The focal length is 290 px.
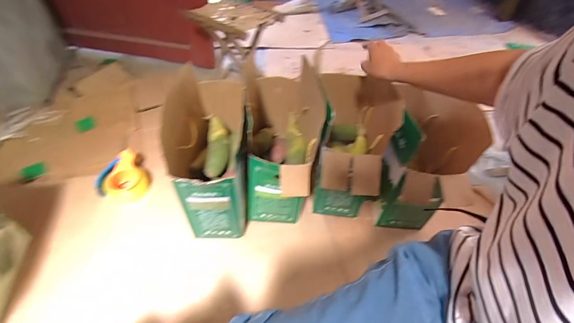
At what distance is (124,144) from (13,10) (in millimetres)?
658

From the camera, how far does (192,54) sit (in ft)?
4.253

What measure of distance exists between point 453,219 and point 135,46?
1.517 m

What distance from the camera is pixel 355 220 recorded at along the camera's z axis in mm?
842

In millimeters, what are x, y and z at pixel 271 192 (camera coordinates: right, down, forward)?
(-39, 78, 710)

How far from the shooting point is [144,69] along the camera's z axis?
141.6 centimetres

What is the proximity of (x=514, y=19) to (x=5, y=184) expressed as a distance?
2947 millimetres

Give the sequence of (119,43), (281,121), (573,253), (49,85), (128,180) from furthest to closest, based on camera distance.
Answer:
(119,43) > (49,85) > (281,121) > (128,180) > (573,253)

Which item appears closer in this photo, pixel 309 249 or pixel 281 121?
pixel 309 249

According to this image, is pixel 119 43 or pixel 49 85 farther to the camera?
pixel 119 43

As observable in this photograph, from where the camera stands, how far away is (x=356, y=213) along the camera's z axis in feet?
2.754

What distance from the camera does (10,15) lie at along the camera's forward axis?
3.442 ft

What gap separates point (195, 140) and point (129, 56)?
2.964 ft

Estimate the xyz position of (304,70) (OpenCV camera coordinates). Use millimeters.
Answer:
(56, -280, 883)

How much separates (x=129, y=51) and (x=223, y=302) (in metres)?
1.308

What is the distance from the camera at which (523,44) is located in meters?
1.850

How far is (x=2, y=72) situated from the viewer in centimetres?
102.9

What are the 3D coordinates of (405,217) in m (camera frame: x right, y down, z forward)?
(0.330, 0.156, 0.796)

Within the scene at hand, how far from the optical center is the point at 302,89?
3.102 ft

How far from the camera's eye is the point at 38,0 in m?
1.199

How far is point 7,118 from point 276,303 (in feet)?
3.870

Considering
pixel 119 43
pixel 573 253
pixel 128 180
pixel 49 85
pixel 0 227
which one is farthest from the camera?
pixel 119 43

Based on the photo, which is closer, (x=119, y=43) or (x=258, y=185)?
(x=258, y=185)
